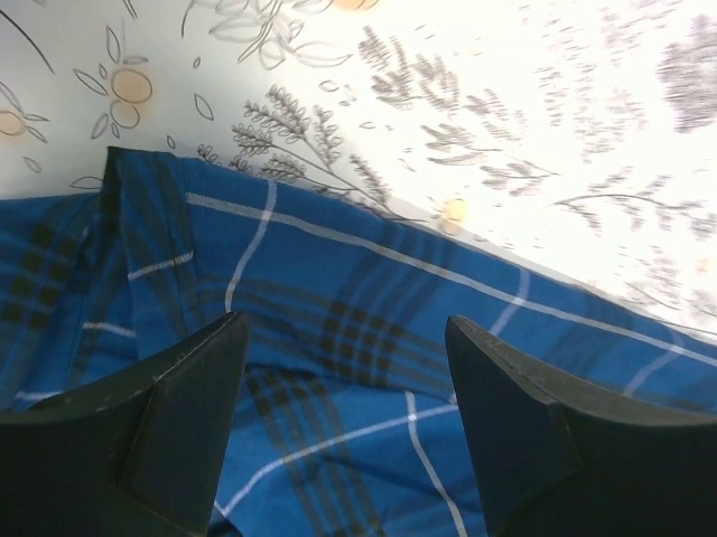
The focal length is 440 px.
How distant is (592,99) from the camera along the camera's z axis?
194mm

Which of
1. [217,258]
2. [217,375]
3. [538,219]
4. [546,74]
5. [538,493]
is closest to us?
[538,493]

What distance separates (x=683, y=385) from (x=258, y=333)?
0.896ft

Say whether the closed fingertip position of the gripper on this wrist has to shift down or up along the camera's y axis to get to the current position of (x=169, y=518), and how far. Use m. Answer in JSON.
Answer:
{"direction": "down", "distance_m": 0.032}

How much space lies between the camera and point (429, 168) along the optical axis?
0.19m

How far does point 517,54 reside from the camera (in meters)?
0.18

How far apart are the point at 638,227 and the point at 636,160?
0.123ft

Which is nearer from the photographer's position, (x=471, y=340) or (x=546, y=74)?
(x=471, y=340)

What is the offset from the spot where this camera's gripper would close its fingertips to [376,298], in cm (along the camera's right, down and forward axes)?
(1.4, -0.7, 4.8)

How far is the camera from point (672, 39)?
0.19m

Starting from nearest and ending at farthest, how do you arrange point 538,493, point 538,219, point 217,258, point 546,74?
point 538,493
point 217,258
point 546,74
point 538,219

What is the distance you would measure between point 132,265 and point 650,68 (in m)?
0.23

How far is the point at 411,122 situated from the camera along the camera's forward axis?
0.18 m

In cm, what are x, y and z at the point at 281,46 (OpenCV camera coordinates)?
(-2.5, -8.2, 15.8)

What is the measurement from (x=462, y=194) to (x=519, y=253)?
4.8cm

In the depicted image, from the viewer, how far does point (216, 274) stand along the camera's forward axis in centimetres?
17.1

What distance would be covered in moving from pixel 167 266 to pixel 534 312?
16.8 centimetres

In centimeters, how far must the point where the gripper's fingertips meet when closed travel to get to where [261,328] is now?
5.6

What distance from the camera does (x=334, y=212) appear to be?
0.16 metres

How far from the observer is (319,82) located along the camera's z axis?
165mm

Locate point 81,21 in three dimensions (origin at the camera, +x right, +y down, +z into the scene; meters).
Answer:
(-0.087, -0.082, 0.141)

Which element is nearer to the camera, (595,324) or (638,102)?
(638,102)

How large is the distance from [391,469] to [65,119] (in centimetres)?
20.9

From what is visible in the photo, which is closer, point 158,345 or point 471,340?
point 471,340

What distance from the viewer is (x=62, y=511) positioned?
6.0cm

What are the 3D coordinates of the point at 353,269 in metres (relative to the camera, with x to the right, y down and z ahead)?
(0.002, -0.001, 0.182)

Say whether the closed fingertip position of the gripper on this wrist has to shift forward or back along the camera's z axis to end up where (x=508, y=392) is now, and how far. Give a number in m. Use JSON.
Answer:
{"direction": "back", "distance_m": 0.056}
